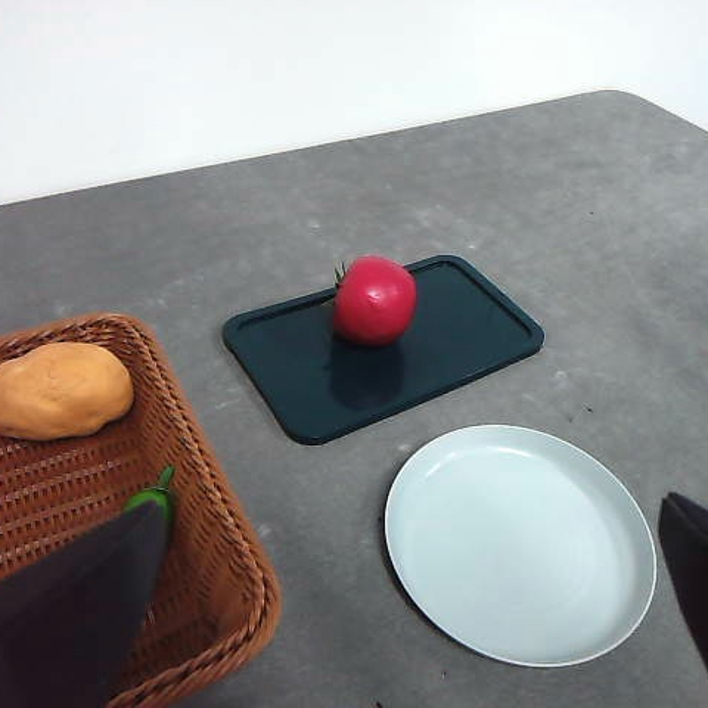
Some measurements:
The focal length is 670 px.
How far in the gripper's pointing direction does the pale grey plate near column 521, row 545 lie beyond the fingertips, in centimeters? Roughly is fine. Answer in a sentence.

The pale grey plate near column 521, row 545 lies ahead of the gripper tips, along the gripper axis, by 29 cm.

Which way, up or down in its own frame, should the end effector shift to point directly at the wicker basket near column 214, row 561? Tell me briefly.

It's down.

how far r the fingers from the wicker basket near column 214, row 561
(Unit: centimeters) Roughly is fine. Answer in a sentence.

The distance separating the wicker basket near column 214, row 561 from the fingertips is 31 cm.

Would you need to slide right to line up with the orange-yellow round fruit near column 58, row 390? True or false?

False

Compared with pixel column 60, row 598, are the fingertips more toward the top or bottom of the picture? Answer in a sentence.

The fingertips are nearer the top of the picture than pixel column 60, row 598.

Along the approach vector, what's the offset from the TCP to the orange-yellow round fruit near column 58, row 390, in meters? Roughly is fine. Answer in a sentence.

The along-axis distance from the fingertips to the orange-yellow round fruit near column 58, row 390 works out to 0.30 m.

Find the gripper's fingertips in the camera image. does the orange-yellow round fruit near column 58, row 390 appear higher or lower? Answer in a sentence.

The orange-yellow round fruit near column 58, row 390 is higher in the camera image.

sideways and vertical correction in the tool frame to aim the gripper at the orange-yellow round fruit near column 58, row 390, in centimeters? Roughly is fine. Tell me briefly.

Move 23 cm to the left and 10 cm down.

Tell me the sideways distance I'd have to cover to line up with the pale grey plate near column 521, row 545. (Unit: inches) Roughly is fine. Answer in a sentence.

Measured left/right from the fingertips, the pale grey plate near column 521, row 545 sits 3 in to the right.

